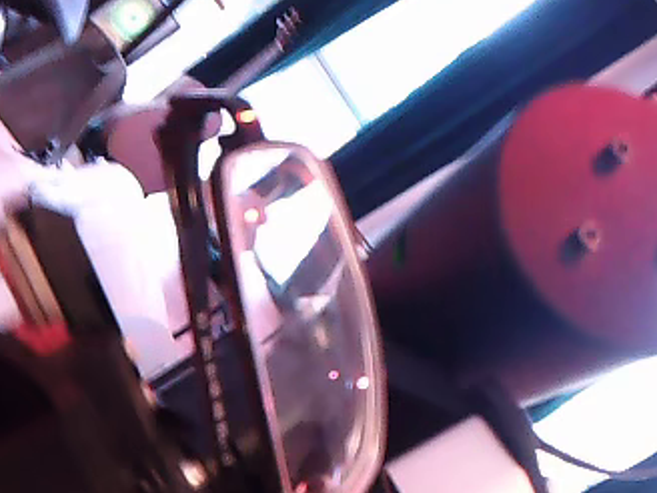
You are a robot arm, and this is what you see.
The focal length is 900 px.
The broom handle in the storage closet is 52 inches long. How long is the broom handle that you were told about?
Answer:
The broom handle is 52 inches long.
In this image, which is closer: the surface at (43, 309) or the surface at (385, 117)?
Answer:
the surface at (43, 309)
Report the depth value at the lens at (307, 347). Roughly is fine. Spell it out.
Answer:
eleven centimetres
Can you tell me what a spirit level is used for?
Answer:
A spirit level is used to check whether a surface is perfectly horizontal or vertical.
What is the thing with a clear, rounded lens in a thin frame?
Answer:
a pair of glasses
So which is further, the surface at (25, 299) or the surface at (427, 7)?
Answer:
the surface at (427, 7)
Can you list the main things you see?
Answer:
glasses, a cylinder, bright white panels
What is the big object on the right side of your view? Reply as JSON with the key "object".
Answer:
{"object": "dark cylinder with a red end and two small posts"}
